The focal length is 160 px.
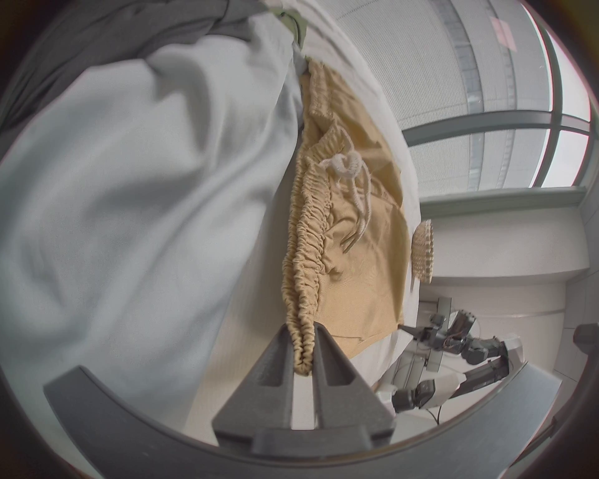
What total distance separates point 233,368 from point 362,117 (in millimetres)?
270

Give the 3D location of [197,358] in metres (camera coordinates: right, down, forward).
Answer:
(-0.043, 0.050, 0.052)

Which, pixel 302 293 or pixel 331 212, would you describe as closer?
pixel 302 293

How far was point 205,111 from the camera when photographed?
1.98 inches

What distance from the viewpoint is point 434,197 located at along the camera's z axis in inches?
56.63

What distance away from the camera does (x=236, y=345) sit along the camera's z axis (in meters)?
0.090

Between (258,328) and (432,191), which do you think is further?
(432,191)

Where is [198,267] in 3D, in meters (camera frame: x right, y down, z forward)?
(-0.039, 0.011, 0.056)

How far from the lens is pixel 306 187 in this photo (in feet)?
0.367

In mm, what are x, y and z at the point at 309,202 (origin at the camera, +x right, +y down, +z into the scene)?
(7, -26, 109)

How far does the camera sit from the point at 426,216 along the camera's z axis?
5.562 ft

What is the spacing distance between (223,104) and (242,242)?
0.217ft

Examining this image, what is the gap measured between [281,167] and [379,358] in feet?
1.437

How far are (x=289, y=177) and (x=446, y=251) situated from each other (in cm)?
221.8

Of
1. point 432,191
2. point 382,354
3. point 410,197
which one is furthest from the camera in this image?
point 432,191

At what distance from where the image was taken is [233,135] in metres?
0.070

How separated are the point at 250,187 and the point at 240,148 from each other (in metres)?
0.024

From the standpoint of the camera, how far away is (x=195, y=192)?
61 millimetres

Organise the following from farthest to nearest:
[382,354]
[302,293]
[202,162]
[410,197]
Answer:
1. [410,197]
2. [382,354]
3. [302,293]
4. [202,162]

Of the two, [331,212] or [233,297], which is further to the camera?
[331,212]

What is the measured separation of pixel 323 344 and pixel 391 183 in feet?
0.839

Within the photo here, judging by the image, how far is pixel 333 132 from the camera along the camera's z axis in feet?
0.406

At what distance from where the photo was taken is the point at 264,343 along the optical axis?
10.6 centimetres
